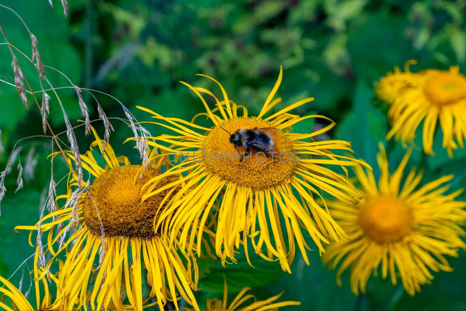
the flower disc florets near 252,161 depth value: 18.7 cm
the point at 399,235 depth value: 25.6 cm
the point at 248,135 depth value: 19.3 cm
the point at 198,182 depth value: 18.7 cm
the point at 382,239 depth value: 25.6 cm
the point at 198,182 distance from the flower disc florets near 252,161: 1.9 cm
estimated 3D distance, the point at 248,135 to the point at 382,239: 9.9 cm
